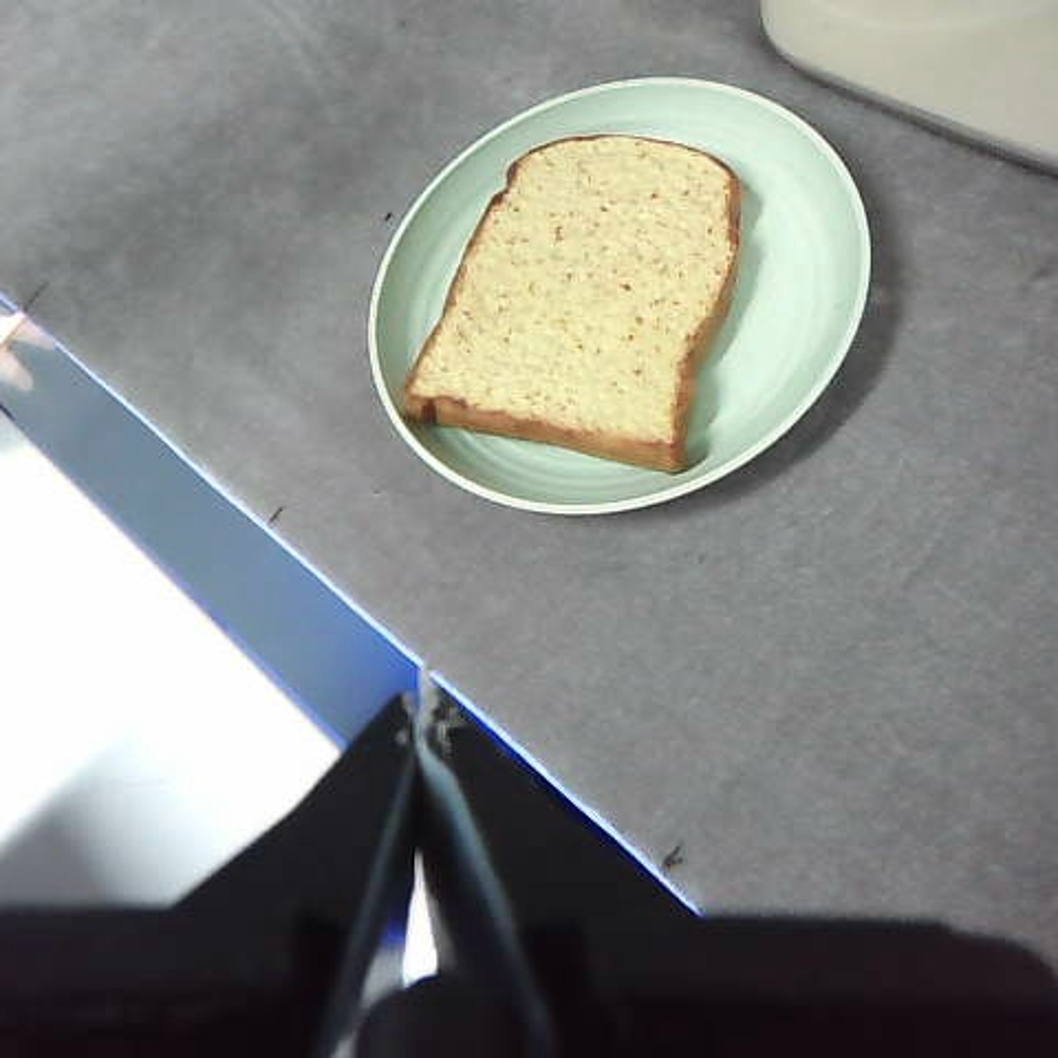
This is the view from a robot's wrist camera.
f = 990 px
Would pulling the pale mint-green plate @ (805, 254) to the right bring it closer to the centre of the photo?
no
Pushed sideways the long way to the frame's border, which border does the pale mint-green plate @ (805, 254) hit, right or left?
left
